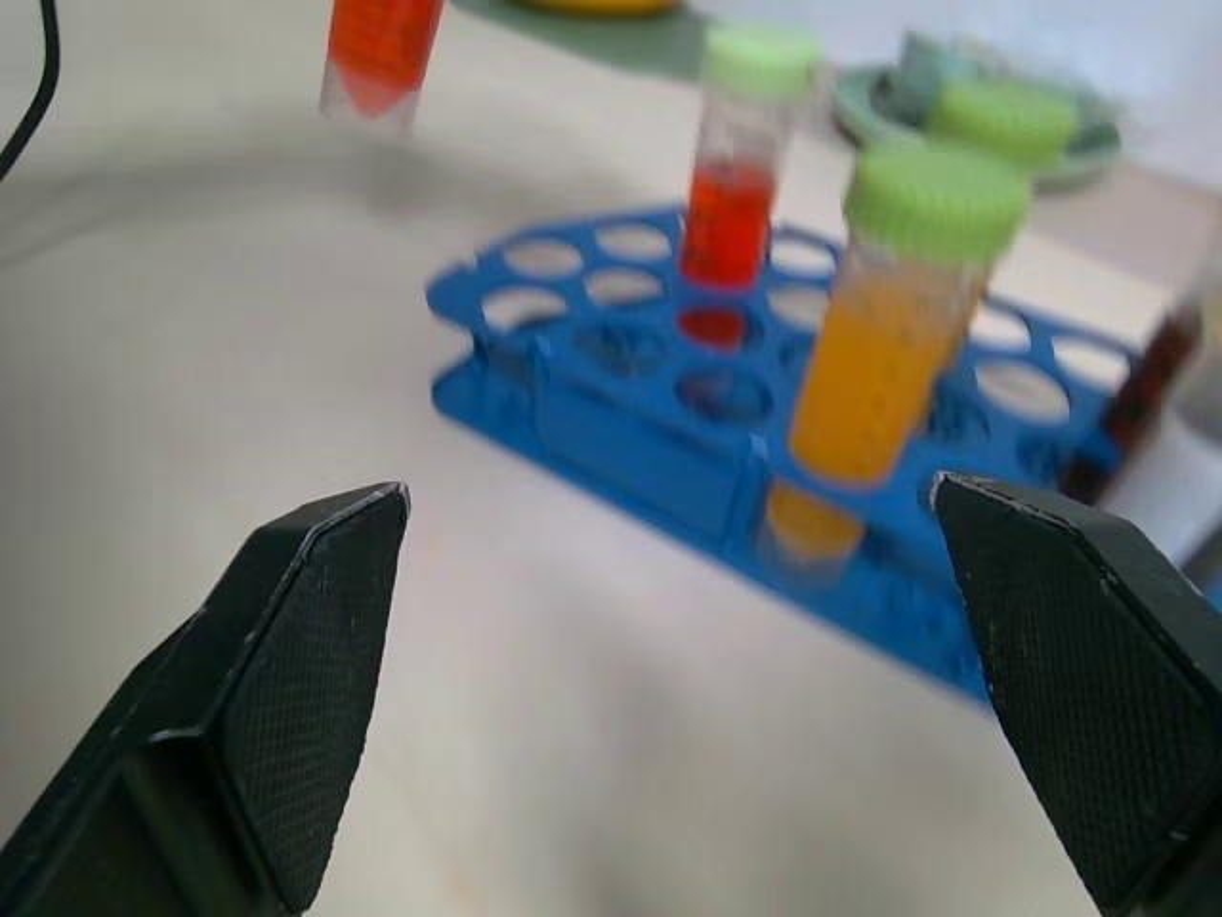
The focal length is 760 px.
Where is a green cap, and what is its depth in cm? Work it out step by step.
Location: (936, 201)
Opposite edges: (854, 181), (1021, 222)
Size in the image = sqrt((1021 - 854)^2 + (222 - 181)^2) = 172 px
Actual size: about 3.2 cm
Depth = focal length * actual size / size in the image = 760 * 3.2 / 172 = 14.1 cm
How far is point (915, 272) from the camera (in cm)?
15.0
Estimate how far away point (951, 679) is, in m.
0.199
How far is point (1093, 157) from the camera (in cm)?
46.4
